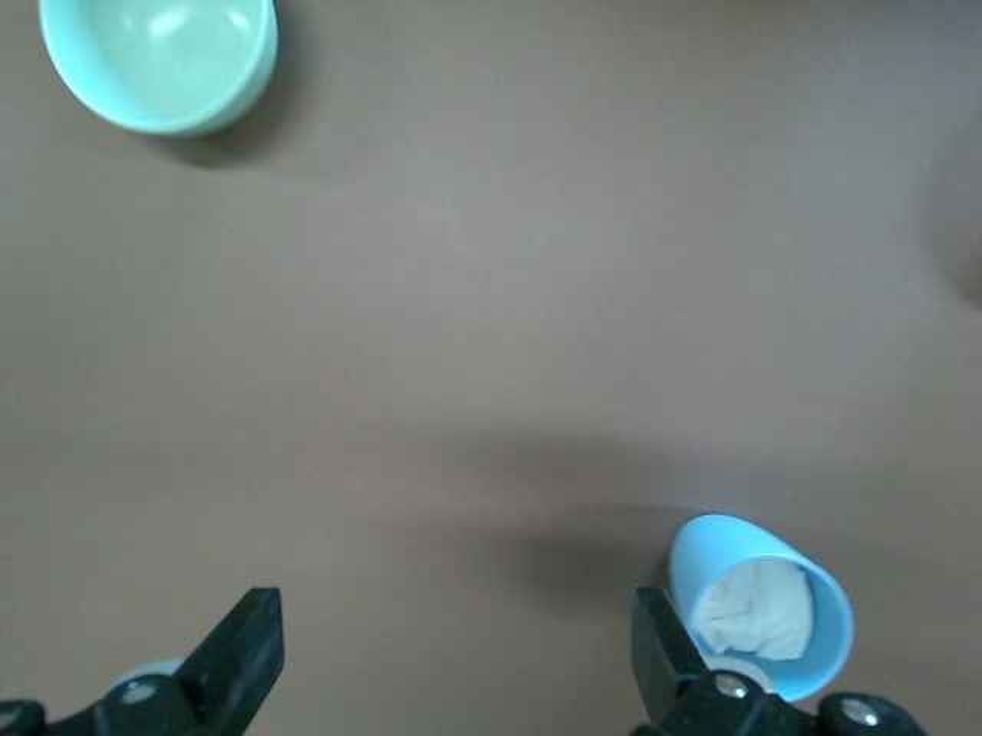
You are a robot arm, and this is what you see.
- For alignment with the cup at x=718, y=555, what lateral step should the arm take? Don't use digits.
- Right: five inches
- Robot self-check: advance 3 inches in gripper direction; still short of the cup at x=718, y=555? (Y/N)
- Y
